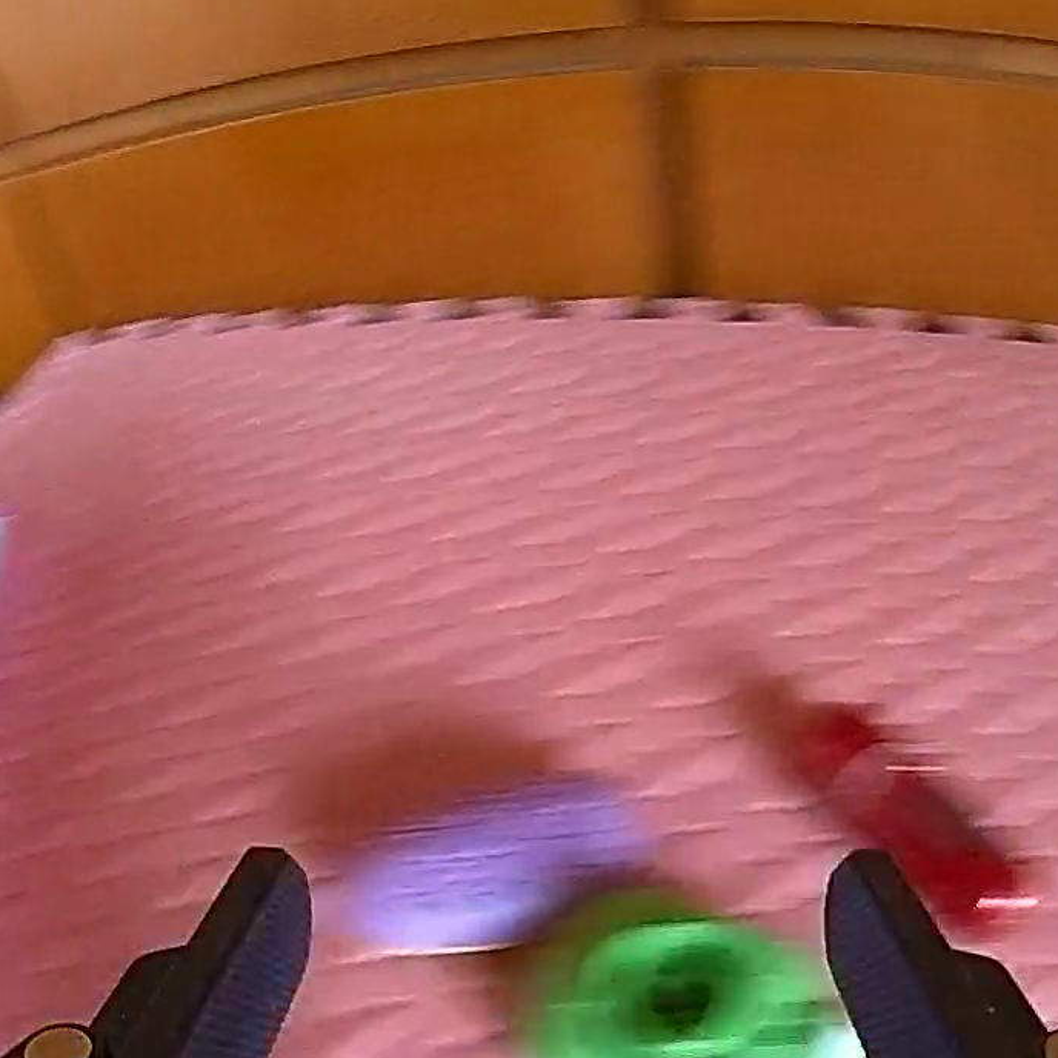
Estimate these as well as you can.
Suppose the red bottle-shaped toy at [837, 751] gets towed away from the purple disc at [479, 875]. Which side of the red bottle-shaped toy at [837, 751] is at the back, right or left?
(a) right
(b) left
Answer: b
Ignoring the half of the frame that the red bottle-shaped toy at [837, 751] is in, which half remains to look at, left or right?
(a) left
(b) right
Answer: a
